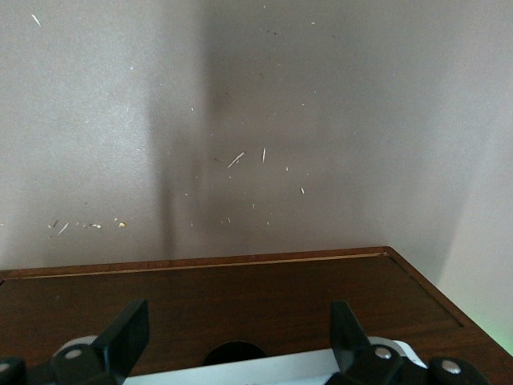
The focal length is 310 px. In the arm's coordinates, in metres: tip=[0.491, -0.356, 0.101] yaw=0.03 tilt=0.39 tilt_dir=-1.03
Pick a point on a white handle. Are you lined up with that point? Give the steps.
White handle: pixel (273, 366)
Where the gripper would land: (220, 217)
Gap right in the image ≈ 0.012 m
Gap up in the image ≈ -0.006 m
Image right, in the arm's axes = (cos(yaw), sin(yaw)) = (cos(0.03), sin(0.03)) = (1.000, 0.030)
Image up, in the arm's axes = (-sin(yaw), cos(yaw)) = (-0.030, 1.000)
Move = gap right × image right + gap up × image up = 0.012 × (1.000, 0.030) + (-0.006) × (-0.030, 1.000) = (0.012, -0.006) m
Goal = tip + move = (0.491, -0.356) + (0.012, -0.006) = (0.503, -0.362) m
Length of the move = √(0.012² + (-0.006)²) = 0.013 m
Lined up (within 0.02 m)? 0.013 < 0.02, so yes
